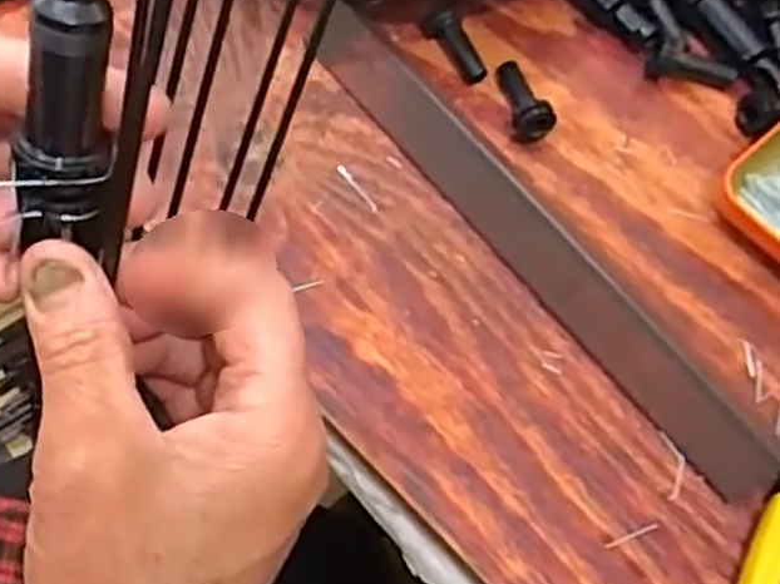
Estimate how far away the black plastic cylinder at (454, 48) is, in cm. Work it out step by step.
Edges: (432, 13), (482, 81)
Physical size ≈ 3.9 cm
Size in pixels = sqrt((482 - 432)^2 + (81 - 13)^2) = 84 px
Focal length ≈ 990 px
Depth = focal length * physical size / size in pixels = 990 * 3.9 / 84 = 46.0 cm
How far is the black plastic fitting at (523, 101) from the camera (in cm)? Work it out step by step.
Edges: (510, 60), (534, 143)
Physical size ≈ 3.8 cm
Size in pixels = sqrt((534 - 510)^2 + (143 - 60)^2) = 86 px
Depth = focal length * physical size / size in pixels = 990 * 3.8 / 86 = 43.7 cm
